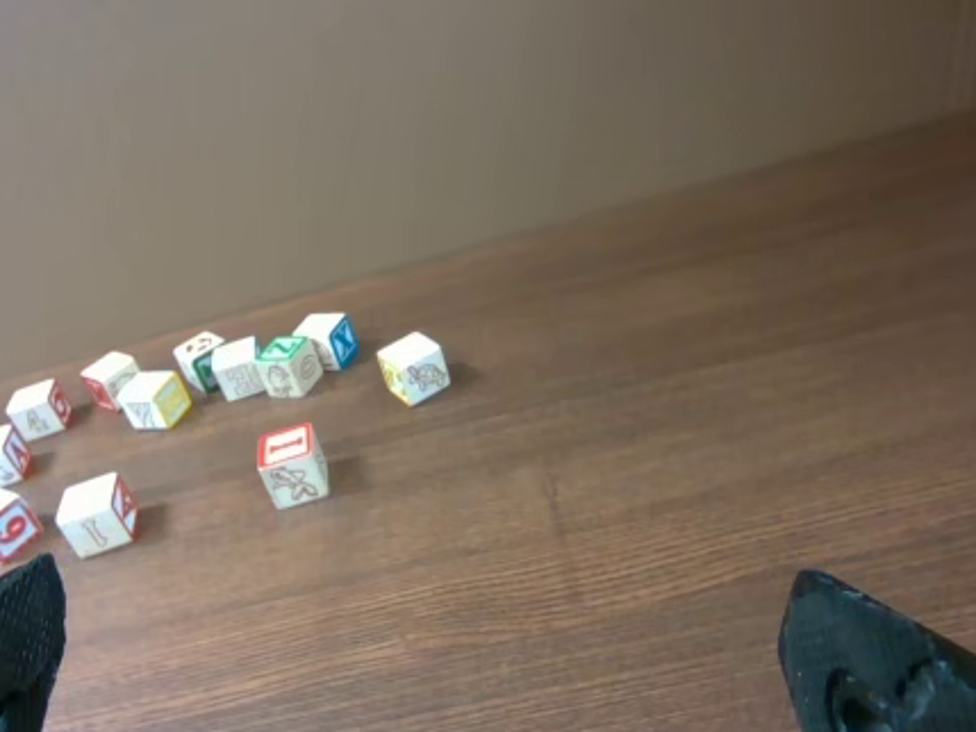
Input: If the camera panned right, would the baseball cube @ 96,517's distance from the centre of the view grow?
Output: yes
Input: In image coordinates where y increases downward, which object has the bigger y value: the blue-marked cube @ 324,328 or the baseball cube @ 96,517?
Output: the baseball cube
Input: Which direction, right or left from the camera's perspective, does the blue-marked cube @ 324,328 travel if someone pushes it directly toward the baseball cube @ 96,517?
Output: left
